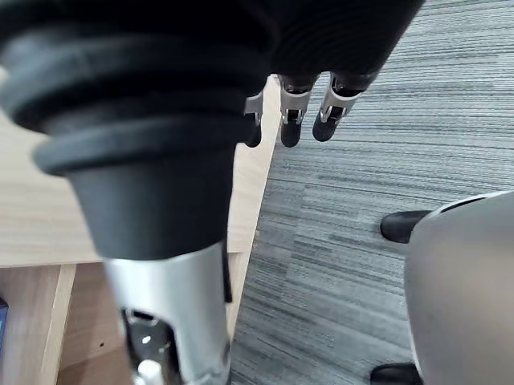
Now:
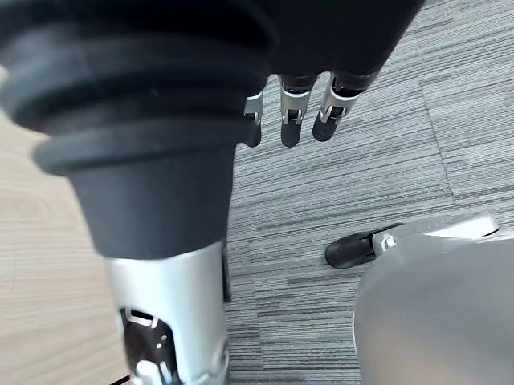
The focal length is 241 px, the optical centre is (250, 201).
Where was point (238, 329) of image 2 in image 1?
[269, 260]
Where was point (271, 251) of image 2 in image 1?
[324, 202]
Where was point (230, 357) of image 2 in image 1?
[255, 280]
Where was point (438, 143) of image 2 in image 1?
out of view
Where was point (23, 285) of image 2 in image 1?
hidden
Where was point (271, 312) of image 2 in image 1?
[305, 258]
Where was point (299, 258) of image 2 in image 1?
[352, 219]
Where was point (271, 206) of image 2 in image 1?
[341, 158]
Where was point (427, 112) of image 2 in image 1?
out of view
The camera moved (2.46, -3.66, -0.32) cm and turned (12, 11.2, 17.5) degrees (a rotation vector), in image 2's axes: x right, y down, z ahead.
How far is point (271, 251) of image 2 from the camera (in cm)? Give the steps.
In image 1: (324, 202)
Lens distortion: small
With the camera's turn undone = (324, 202) rotated by (-12, -11.2, -17.5) degrees = (281, 237)
Parallax in y = 237 - 251 = -14 px
Pixels from centre = 237 - 201 = 36 px
Depth = (focal length * move down - pixels from centre * move ahead) / parallax = (241 * (-3.66) - 36 * (-0.32)) / (-14) = (-882.06 - (-11.52)) / (-14) = -870.54 / (-14) = 62.2 cm
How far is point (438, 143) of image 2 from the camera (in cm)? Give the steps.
In image 1: out of view, so can't triangulate
Estimated depth ≈ 53.8 cm
